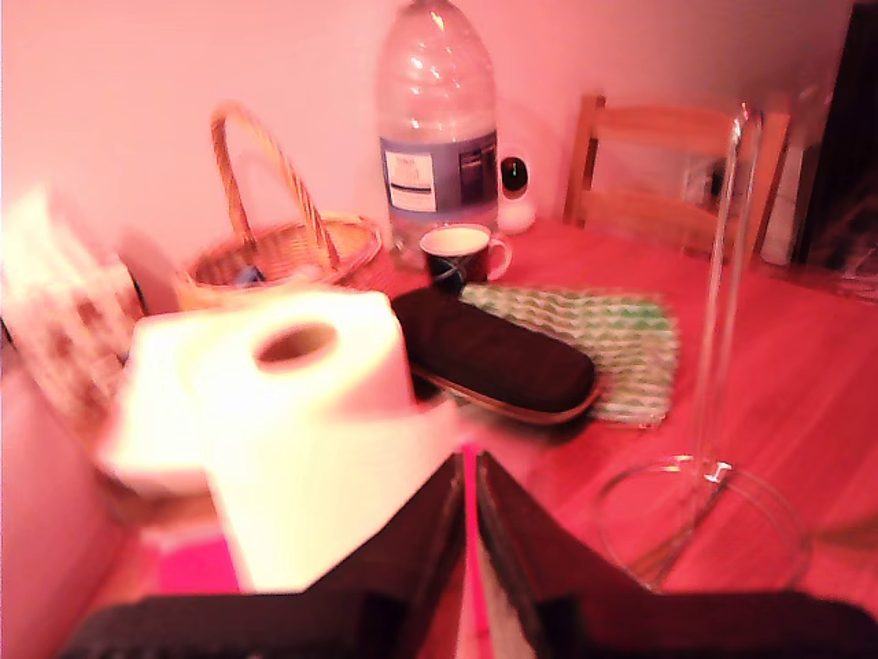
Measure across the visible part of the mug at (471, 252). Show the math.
True size ≈ 10.3 cm
Opposite edges: (427, 267), (504, 242)
Size in the image = sqrt((504 - 427)^2 + (267 - 242)^2) = 81 px
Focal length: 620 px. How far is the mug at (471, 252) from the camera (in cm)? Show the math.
Distance from the camera = focal length * true size / size in the image = 620 * 10.3 / 81 = 78.8 cm
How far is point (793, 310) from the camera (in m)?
0.69
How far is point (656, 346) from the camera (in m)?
0.59
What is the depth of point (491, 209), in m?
0.84
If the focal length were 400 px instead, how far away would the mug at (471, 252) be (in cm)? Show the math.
Distance from the camera = focal length * true size / size in the image = 400 * 10.3 / 81 = 50.9 cm
